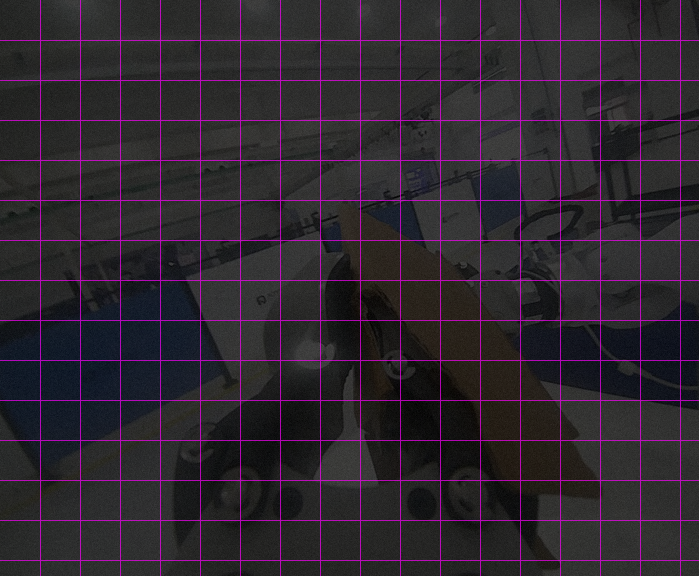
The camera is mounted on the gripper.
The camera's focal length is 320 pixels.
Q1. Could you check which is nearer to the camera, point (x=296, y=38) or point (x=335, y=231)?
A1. point (x=335, y=231)

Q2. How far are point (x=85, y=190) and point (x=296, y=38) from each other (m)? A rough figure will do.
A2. 4.1

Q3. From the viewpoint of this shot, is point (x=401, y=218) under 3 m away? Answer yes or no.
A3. no

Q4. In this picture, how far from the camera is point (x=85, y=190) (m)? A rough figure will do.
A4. 5.0

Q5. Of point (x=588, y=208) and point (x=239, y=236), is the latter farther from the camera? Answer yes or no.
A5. yes

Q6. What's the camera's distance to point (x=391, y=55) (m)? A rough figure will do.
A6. 5.4

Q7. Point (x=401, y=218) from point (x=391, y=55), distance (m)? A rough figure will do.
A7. 3.5

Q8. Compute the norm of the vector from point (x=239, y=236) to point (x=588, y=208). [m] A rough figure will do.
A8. 5.7

